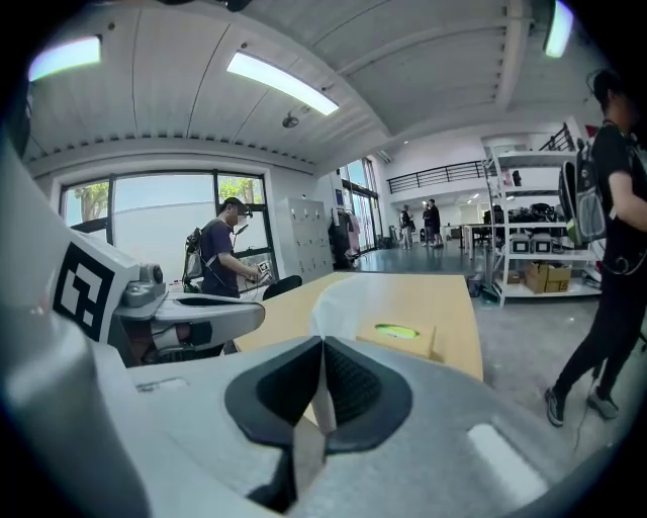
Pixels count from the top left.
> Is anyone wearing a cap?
Yes, the man by the window.
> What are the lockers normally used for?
They are used for storing personal belongings securely.
> Distance from camera: which is greater, the surface at (271, 266) or the surface at (444, 345)?
surface at (271, 266)
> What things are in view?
Gripper, table, tissues, shelves, cardboard boxes, lockers, people, backpacks, windows, ceiling lights.
> Estimate the real-world distance between the surface at (362, 192) and the tissue box at (396, 339). Report lengths in centimetres. Number only.
533
